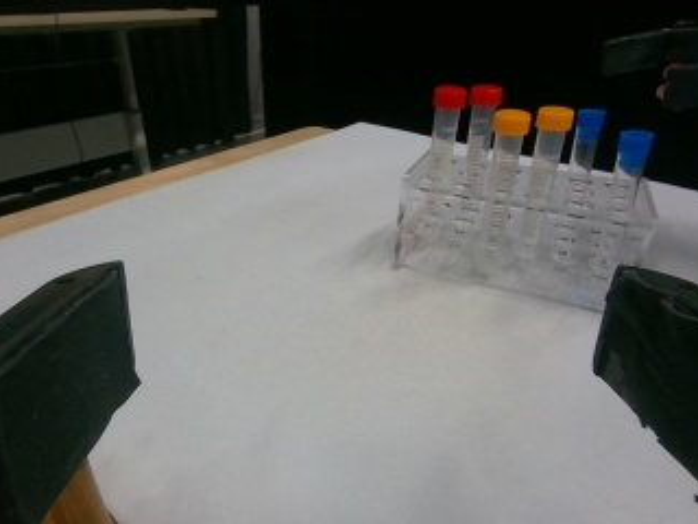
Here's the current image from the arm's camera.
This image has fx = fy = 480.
Query: Tell me by how much the spot at pixel (247, 73) is farther from the camera than the spot at pixel (332, 94).
1) 120cm
2) 62cm
Result: 1
Query: distance camera the spot at pixel (33, 103)
1) 107cm
2) 282cm
3) 459cm
4) 173cm
Result: 4
Query: Quick one: depth of the spot at pixel (450, 341)?
1) 46cm
2) 29cm
3) 19cm
4) 73cm
Result: 2
Query: What's the camera depth reading for the spot at pixel (123, 376)?
1) 8cm
2) 4cm
Result: 1
Query: What depth does the camera see the spot at pixel (583, 400) at?
1) 8cm
2) 26cm
3) 45cm
4) 14cm
Result: 2
Query: Estimate the camera's range to the spot at pixel (184, 175).
1) 39cm
2) 58cm
Result: 2
